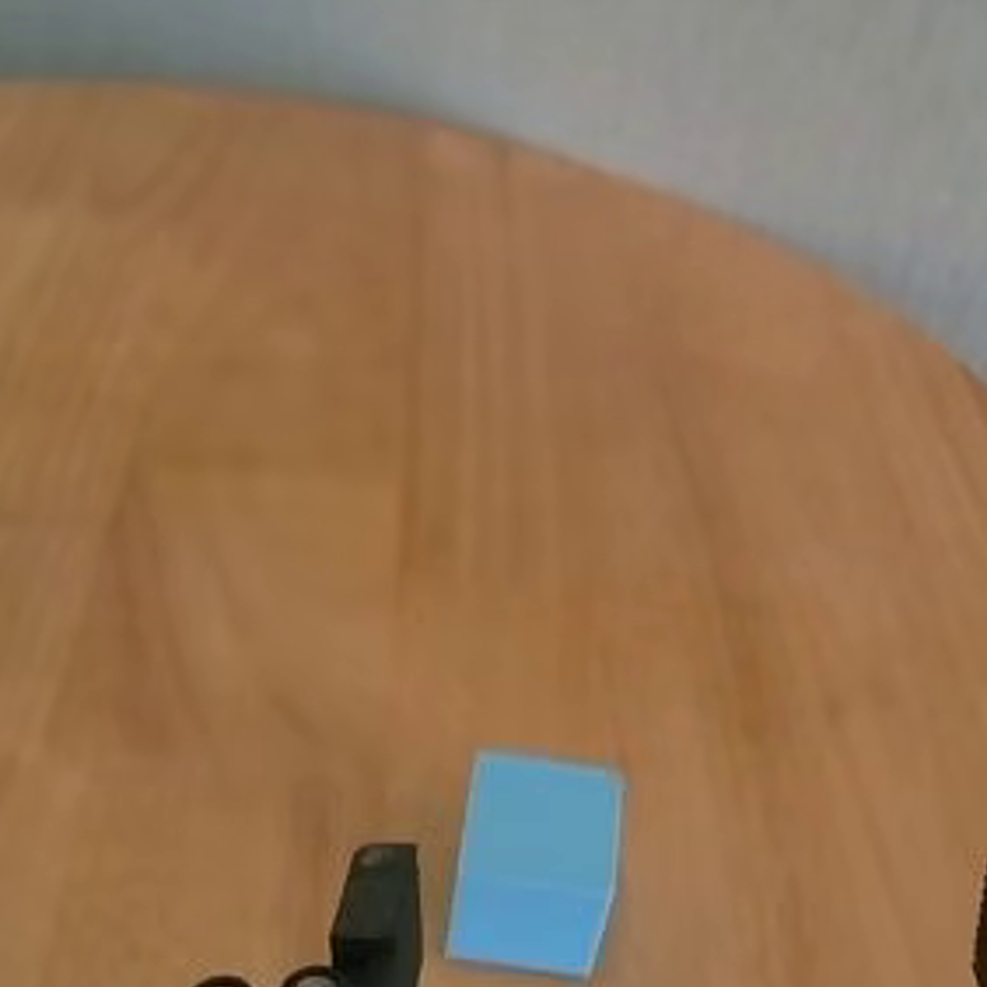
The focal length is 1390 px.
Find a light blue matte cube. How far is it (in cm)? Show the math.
Pixel: (540, 859)
Edge pixels: (523, 966), (553, 761)
Apparent size = sqrt((553 - 523)^2 + (966 - 761)^2) = 207 px
Actual size ≈ 4.1 cm
Depth = focal length * actual size / apparent size = 1390 * 4.1 / 207 = 27.5 cm
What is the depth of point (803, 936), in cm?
29.6
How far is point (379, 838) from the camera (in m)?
0.30
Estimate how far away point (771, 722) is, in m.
0.34
